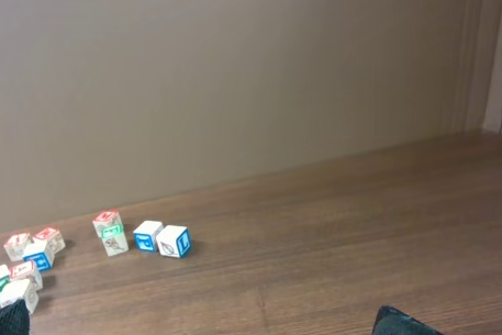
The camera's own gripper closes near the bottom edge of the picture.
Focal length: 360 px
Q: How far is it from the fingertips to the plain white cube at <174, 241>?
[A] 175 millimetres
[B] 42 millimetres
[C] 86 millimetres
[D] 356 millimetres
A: [D] 356 millimetres
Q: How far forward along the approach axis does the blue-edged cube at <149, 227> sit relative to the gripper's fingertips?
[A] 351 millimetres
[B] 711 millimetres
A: [A] 351 millimetres
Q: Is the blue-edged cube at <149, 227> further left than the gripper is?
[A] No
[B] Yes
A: [B] Yes
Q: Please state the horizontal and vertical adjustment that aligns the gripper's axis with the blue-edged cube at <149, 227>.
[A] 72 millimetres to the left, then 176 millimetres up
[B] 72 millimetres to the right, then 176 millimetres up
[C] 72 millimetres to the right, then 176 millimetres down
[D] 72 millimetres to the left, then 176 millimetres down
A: [D] 72 millimetres to the left, then 176 millimetres down
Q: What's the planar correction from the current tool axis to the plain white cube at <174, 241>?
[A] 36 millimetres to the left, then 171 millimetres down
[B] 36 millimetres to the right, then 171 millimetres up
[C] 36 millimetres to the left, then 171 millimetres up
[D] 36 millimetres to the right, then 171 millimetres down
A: [A] 36 millimetres to the left, then 171 millimetres down
